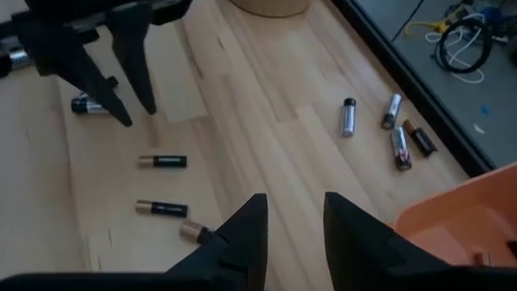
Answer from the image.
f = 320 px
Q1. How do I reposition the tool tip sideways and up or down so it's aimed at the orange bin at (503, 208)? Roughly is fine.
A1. I'd say 9 inches to the right and 4 inches down.

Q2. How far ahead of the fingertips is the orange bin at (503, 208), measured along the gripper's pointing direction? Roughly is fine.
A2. Close to 7 inches.

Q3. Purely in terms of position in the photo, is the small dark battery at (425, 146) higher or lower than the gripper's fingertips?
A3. The small dark battery at (425, 146) is higher in the photo.

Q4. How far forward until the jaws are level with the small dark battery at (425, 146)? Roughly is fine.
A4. Around 9 inches to go.

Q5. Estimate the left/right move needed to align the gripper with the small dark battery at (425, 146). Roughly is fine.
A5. From here, 7 inches to the right.

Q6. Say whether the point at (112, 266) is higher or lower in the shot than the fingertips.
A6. The point at (112, 266) is lower in the shot.

